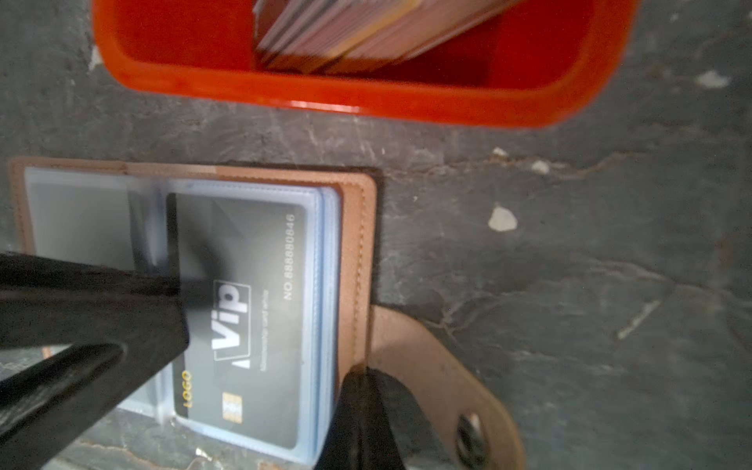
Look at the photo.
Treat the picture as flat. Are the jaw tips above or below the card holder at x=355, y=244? below
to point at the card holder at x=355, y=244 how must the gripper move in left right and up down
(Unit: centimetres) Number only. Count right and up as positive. 0.0, 4.6
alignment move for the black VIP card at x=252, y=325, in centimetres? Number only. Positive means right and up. -3.7, 1.9
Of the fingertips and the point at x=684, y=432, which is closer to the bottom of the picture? the point at x=684, y=432
